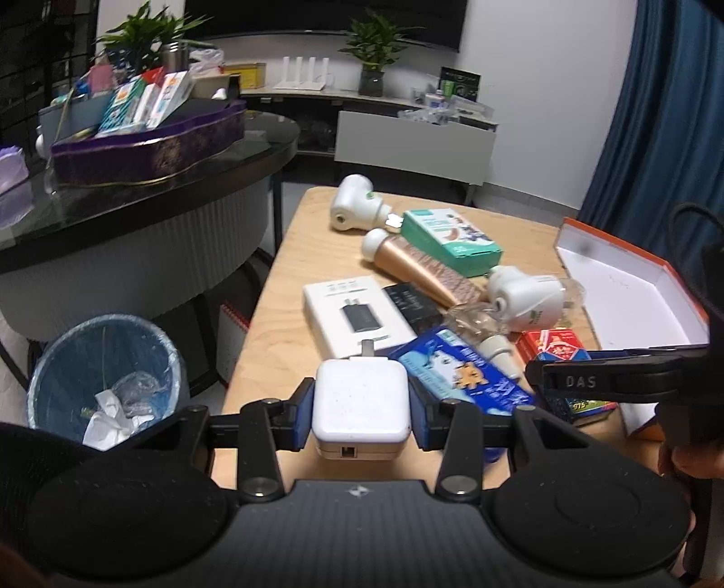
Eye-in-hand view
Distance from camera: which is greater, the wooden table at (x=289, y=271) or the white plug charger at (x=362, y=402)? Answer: wooden table
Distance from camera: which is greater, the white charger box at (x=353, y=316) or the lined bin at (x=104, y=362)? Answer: lined bin
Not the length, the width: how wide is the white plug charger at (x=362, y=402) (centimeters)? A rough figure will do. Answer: 4
